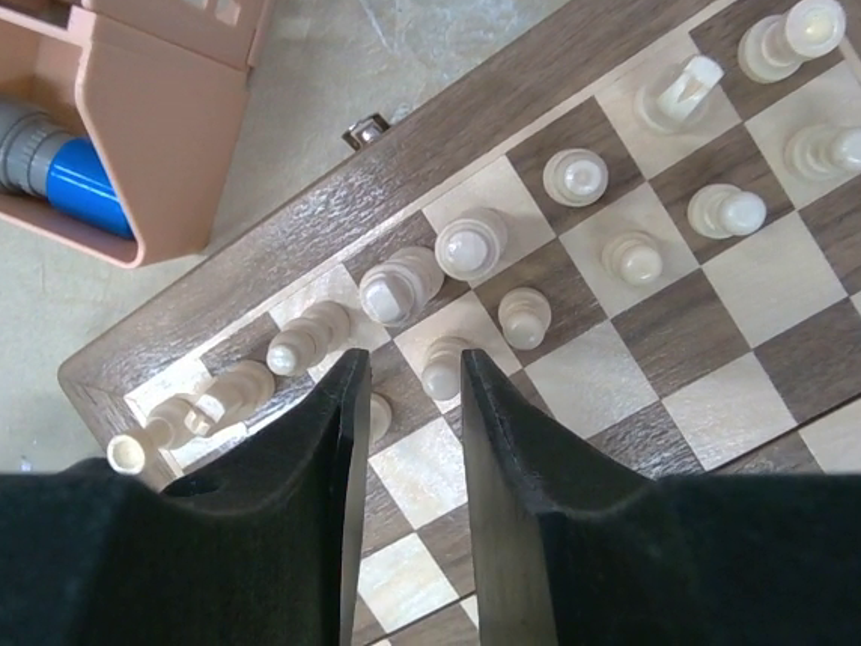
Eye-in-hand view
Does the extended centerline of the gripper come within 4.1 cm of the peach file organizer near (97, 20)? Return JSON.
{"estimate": false}
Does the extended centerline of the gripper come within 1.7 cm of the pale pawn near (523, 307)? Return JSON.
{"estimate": false}
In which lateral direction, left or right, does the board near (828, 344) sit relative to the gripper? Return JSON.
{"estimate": "right"}
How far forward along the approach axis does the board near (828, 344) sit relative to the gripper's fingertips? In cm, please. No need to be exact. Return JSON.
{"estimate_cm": 3}
